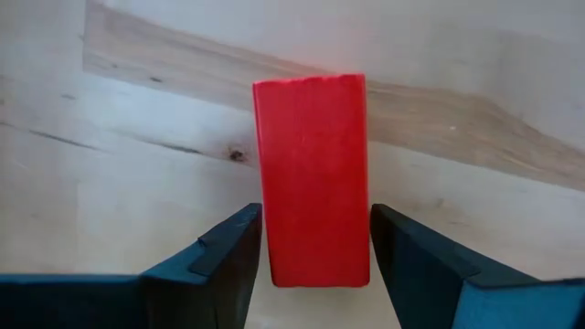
**Question:** What's the distance to the red block from the camera position? Reply in plain English.
**Answer:** From the lens, the red block is about 0.083 meters away.

**Question:** Please state the horizontal and vertical adjustment that aligns the gripper's axis with the red block. Reply in plain English.
**Answer:** To aim the arm at the red block, jog it 0.005 meters left and 0.024 meters up.

